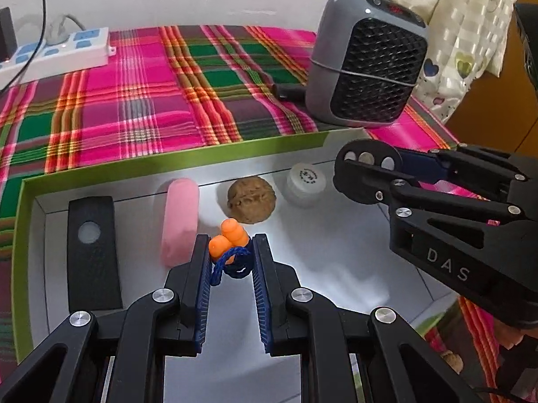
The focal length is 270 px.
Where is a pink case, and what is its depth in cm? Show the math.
Location: (182, 194)
Edges: (163, 221), (197, 225)
Span in the image = √((197 - 163)² + (225 - 221)²) = 34 px
Physical span ≈ 1.7 cm
Distance from the camera = focal length · physical span / span in the image = 270 · 1.7 / 34 = 13.5 cm
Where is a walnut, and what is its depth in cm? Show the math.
Location: (251, 196)
Edges: (227, 200), (275, 200)
Span in the image = 275 - 227 = 48 px
Physical span ≈ 2.8 cm
Distance from the camera = focal length · physical span / span in the image = 270 · 2.8 / 48 = 15.8 cm
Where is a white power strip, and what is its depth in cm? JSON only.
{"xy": [86, 48], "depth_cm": 25.3}
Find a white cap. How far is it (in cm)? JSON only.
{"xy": [305, 186], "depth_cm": 16.8}
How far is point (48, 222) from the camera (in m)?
0.14
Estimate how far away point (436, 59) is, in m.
0.50
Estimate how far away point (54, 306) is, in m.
0.11
